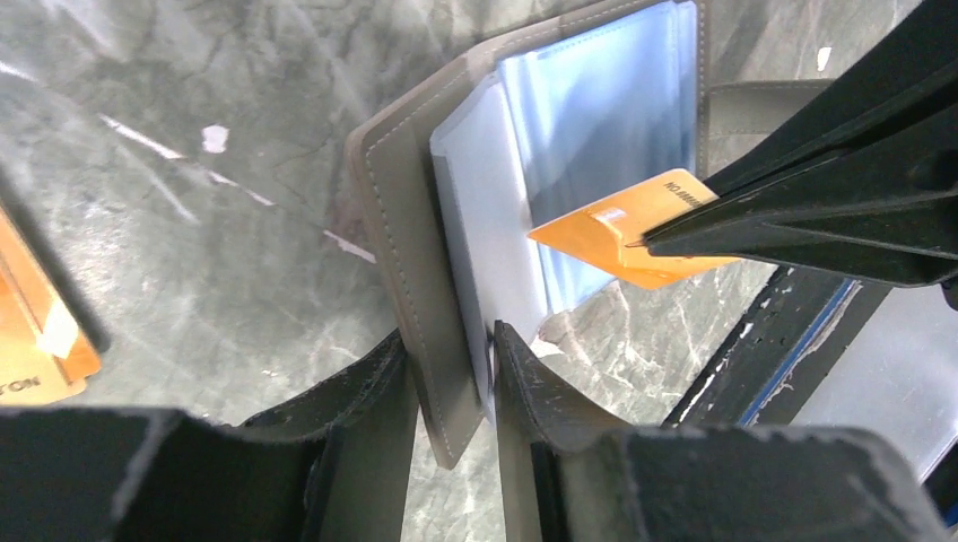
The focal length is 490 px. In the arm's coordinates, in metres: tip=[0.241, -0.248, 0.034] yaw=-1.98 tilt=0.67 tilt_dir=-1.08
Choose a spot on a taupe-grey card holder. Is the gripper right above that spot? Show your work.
Taupe-grey card holder: at (388, 146)
Where the gripper would land: (457, 331)
Gap right in the image: about -0.022 m
Gap up in the image: about 0.059 m
Image right, in the arm's axes = (cos(yaw), sin(yaw)) = (cos(-1.98), sin(-1.98)) = (-0.398, -0.917)
Image up, in the arm's axes = (-sin(yaw), cos(yaw)) = (0.917, -0.398)
Move = gap right * image right + gap up * image up = -0.022 * (-0.398, -0.917) + 0.059 * (0.917, -0.398) = (0.063, -0.003) m
New position = tip + move = (0.241, -0.248) + (0.063, -0.003) = (0.304, -0.251) m
Distance to move = sqrt(0.063^2 + (-0.003)^2) = 0.063 m
Lined up (within 0.02 m)? 0.063 >= 0.02, so no
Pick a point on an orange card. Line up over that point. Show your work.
Orange card: at (597, 234)
Where the gripper would land: (457, 331)
Gap right in the image: about 0.049 m
Gap up in the image: about 0.026 m
Image right, in the arm's axes = (cos(yaw), sin(yaw)) = (cos(-1.98), sin(-1.98)) = (-0.398, -0.917)
Image up, in the arm's axes = (-sin(yaw), cos(yaw)) = (0.917, -0.398)
Move = gap right * image right + gap up * image up = 0.049 * (-0.398, -0.917) + 0.026 * (0.917, -0.398) = (0.004, -0.055) m
New position = tip + move = (0.241, -0.248) + (0.004, -0.055) = (0.245, -0.303) m
Distance to move = sqrt(0.004^2 + (-0.055)^2) = 0.055 m
Already lined up (within 0.02 m)? 0.055 >= 0.02, so no
